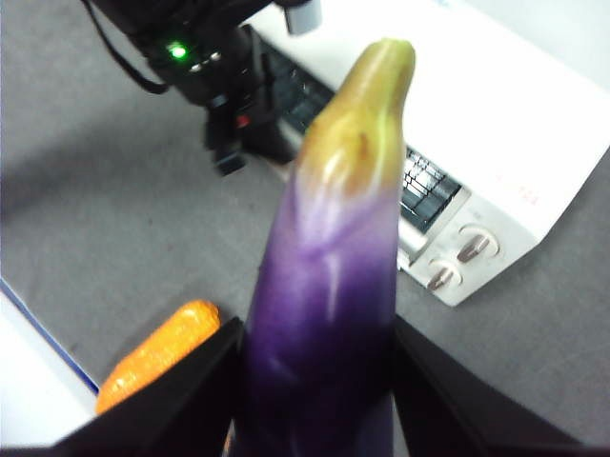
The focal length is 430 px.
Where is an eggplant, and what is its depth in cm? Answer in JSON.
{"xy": [334, 268], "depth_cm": 8.8}
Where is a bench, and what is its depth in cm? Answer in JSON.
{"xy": [115, 190], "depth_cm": 52.6}
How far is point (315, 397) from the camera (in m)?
0.09
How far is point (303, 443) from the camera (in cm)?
8.7
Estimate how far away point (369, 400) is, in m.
0.09
